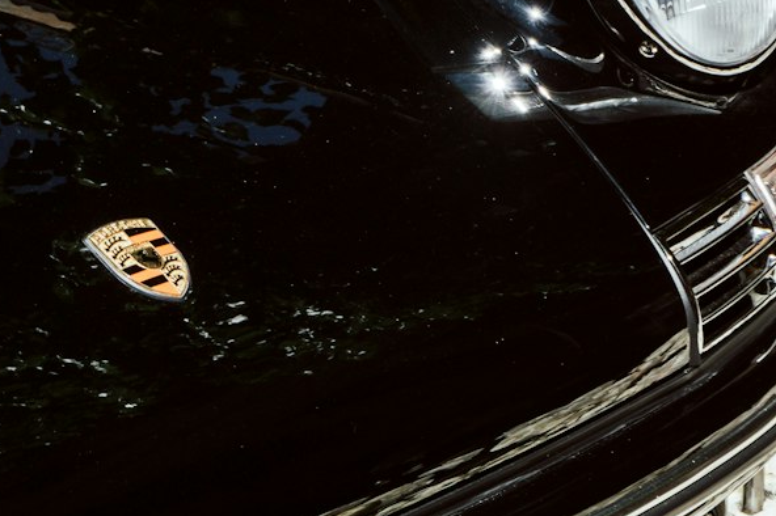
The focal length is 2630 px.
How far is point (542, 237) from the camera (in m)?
1.454
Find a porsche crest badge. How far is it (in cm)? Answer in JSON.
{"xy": [142, 257], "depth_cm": 135.9}
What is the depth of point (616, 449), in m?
1.466
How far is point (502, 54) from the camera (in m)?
1.534
